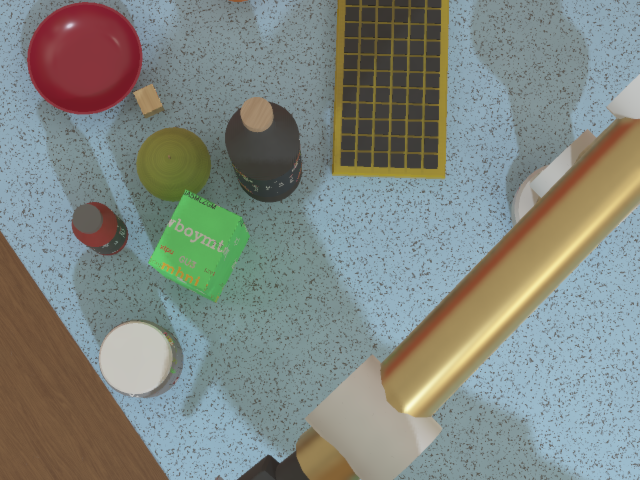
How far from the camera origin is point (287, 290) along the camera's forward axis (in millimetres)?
1520

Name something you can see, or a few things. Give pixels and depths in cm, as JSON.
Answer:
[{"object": "box", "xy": [200, 246], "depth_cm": 136.8}, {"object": "bottle", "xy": [99, 228], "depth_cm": 140.1}]

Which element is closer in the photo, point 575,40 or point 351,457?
point 351,457

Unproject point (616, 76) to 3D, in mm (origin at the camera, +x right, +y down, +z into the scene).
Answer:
(345, -190, 1551)

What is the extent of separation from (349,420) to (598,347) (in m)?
0.472

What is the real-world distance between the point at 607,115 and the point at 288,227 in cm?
39.2

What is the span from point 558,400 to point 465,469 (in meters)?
0.131

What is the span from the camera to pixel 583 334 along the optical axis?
151.3 centimetres

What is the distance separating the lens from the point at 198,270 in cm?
136.5

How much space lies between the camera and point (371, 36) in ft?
5.052

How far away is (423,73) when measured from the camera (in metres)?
1.537

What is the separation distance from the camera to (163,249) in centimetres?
136.7

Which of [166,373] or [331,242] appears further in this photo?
[331,242]

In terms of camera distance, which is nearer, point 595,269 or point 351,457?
point 351,457

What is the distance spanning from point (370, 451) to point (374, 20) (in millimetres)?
593

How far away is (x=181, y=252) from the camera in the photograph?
136.7cm

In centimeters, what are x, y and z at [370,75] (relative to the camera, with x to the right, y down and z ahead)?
(5.8, -19.0, 153.4)

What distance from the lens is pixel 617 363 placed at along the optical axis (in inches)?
59.42
